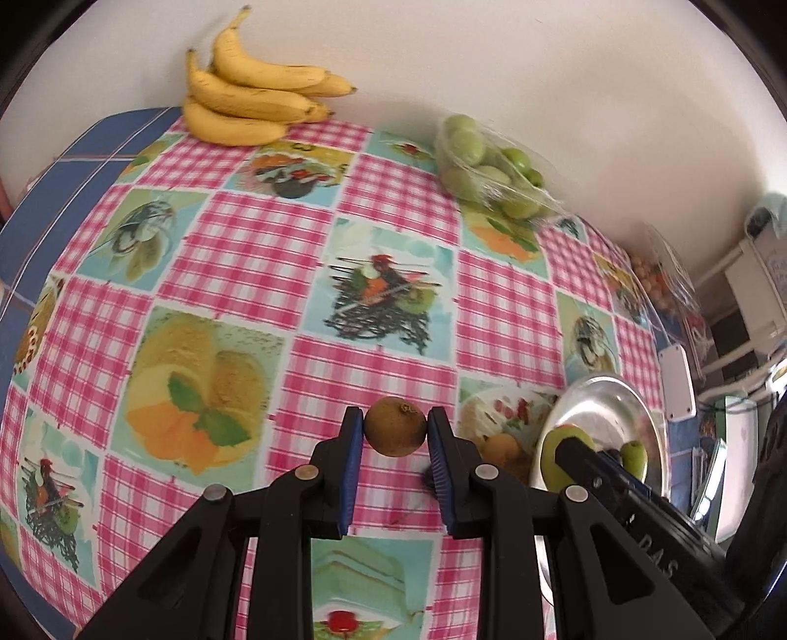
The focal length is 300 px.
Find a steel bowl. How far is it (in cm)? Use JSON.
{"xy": [599, 403], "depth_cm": 25.3}
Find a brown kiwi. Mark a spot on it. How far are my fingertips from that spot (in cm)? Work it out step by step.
Where the fingertips would meet: pixel (391, 417), depth ≈ 13.1 cm
Brown kiwi: pixel (394, 425), depth ≈ 11.1 cm
Ahead = object depth − fingertip depth = 11.1 − 13.1 = -2.0 cm
Right of the fingertips ≈ 0.1 cm
Down from the fingertips ≈ -0.2 cm
Distance = √(ahead² + right² + down²) = √((-2.0)² + 0.1² + (-0.2)²) = 2.0 cm
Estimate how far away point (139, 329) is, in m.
0.17
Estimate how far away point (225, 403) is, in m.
0.17
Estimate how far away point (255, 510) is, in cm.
6.6
